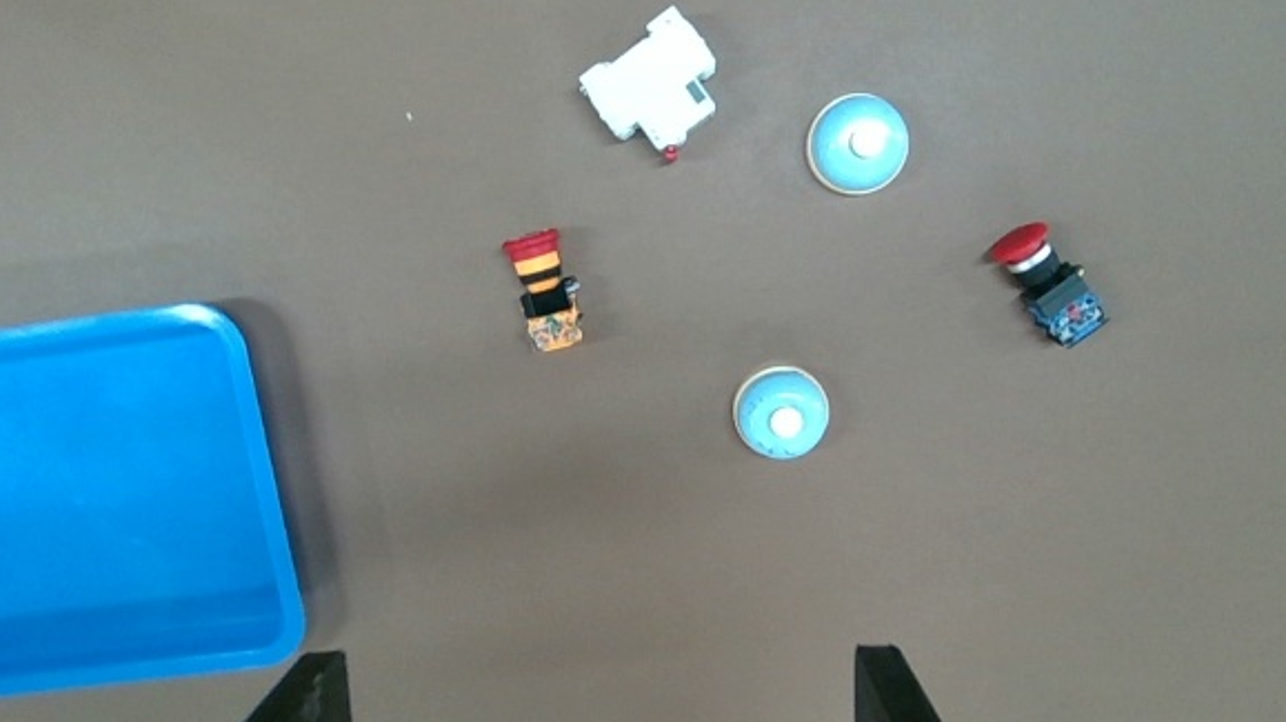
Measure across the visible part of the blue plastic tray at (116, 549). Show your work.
True size ~ 26.2 cm
Edge pixels: (86, 317), (125, 677)
Apparent size = sqrt((125 - 86)**2 + (677 - 317)**2) = 362 px
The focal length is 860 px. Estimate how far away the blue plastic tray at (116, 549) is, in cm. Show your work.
Depth = focal length * true size / apparent size = 860 * 26.2 / 362 = 62.2 cm
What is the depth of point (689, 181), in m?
0.57
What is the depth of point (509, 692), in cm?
63.7
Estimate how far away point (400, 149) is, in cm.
57.6
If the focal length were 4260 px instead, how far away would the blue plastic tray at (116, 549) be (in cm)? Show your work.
Depth = focal length * true size / apparent size = 4260 * 26.2 / 362 = 308.3 cm
